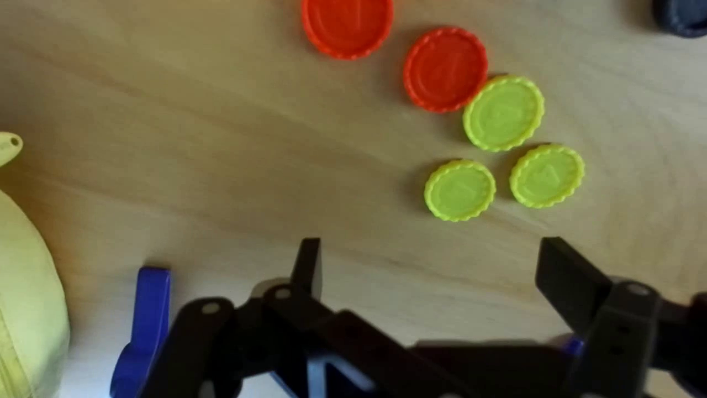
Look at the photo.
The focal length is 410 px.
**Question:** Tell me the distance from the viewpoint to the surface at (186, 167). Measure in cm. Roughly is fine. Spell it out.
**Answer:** Eighteen centimetres

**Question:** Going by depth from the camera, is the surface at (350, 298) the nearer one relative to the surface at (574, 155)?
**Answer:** No

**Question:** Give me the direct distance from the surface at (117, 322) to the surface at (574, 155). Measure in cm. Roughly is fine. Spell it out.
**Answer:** Twenty-six centimetres

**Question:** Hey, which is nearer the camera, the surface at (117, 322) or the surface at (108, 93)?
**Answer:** The surface at (108, 93)

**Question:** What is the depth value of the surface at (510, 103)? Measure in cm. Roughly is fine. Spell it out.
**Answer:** Sixteen centimetres

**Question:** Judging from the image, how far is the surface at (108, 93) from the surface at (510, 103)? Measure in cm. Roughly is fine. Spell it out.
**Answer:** Sixteen centimetres

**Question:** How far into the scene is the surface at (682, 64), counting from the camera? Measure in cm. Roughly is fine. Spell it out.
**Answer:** Sixteen centimetres

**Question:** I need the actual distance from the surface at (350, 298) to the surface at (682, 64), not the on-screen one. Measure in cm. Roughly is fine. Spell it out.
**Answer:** Eighteen centimetres

